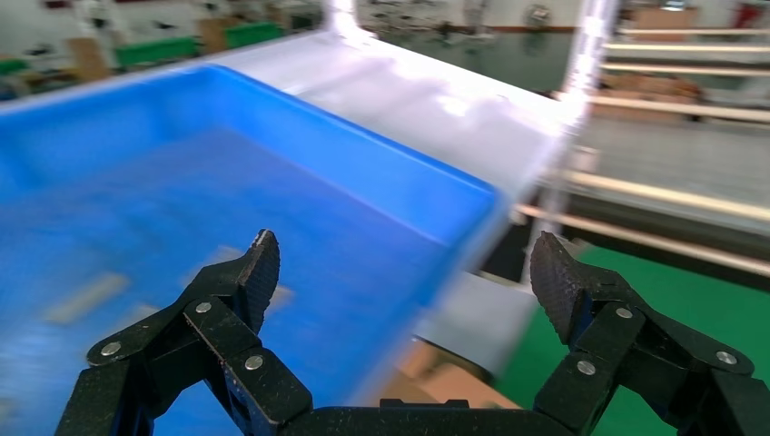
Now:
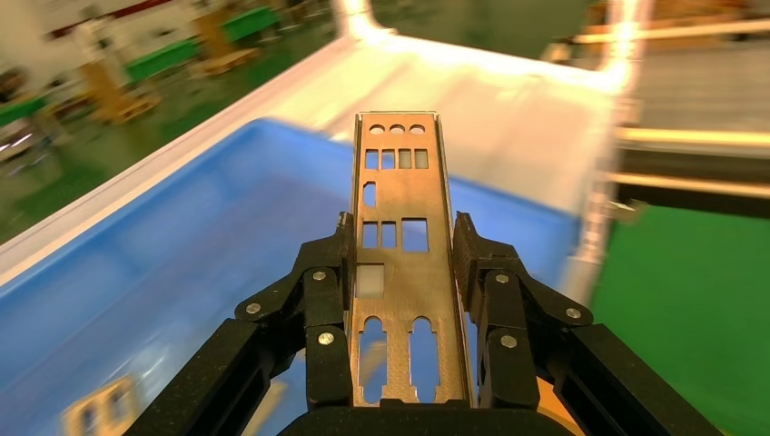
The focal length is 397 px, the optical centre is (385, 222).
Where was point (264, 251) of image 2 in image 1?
[188, 192]
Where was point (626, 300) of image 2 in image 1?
hidden
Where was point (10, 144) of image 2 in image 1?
out of view
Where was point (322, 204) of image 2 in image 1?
[262, 163]
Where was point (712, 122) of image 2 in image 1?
[662, 184]
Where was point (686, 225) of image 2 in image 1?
[625, 269]
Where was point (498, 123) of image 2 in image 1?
[456, 126]
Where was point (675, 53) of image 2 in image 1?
[638, 123]
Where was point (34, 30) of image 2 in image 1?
out of view
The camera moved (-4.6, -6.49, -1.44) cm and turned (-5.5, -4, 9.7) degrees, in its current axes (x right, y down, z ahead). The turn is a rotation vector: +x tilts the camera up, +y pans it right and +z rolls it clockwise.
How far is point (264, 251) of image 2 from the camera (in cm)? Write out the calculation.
Match in image 1: (188, 192)
Lens distortion: small
Without the rotation = (188, 192) rotated by (5.5, 4, -9.7) degrees = (215, 186)
Disparity in y = 186 − 251 = -65 px
Pixels from centre = 186 − 222 = -36 px
Depth = (focal length × move down − pixels from centre × move ahead) ÷ disparity = (397 × (-6.49) − (-36) × (-1.44)) ÷ (-65) = (-2576.53 − 51.84) ÷ (-65) = -2628.37 ÷ (-65) = 40.4 cm
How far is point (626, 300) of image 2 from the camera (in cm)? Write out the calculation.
Match in image 1: hidden, so can't triangulate
Depth ≈ 60.0 cm
